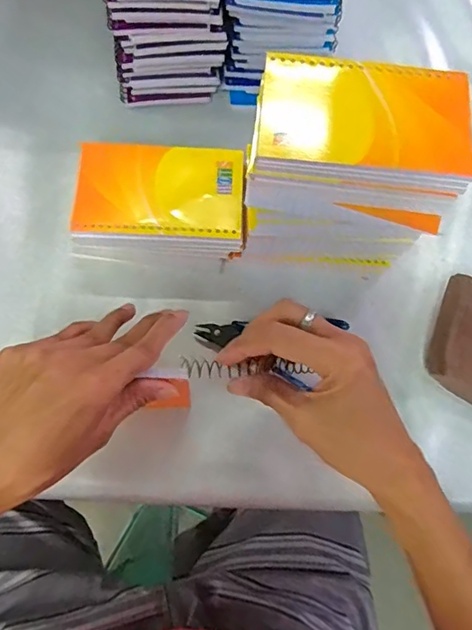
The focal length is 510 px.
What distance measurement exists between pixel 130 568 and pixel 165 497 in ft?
1.072

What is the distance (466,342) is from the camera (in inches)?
15.38

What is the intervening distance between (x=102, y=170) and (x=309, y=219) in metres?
0.166

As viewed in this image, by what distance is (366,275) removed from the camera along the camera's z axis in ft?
1.428

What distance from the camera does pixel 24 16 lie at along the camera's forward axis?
0.519 m

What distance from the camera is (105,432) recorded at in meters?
0.303

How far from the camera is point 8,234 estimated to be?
1.407 feet

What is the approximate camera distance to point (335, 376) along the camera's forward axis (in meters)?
0.287

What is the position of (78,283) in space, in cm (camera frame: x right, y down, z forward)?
(-13.1, -2.7, 42.0)

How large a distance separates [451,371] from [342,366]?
0.465ft

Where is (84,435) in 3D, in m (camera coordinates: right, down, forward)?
(-0.085, 0.067, 0.283)

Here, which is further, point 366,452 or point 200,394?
point 200,394

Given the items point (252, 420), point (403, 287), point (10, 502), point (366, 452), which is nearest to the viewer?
point (10, 502)

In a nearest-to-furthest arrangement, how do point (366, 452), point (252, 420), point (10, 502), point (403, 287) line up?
point (10, 502) < point (366, 452) < point (252, 420) < point (403, 287)

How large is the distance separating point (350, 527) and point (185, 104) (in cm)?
47.0

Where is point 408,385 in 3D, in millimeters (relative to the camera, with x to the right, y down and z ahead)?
(134, 55, 404)

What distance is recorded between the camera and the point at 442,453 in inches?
15.06

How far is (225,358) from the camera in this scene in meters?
0.315

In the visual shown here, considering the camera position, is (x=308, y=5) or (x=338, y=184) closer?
(x=338, y=184)

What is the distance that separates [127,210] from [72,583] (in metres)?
0.368

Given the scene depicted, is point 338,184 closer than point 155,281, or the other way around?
point 338,184

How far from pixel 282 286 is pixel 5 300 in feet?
0.741

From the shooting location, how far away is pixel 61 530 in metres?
0.571
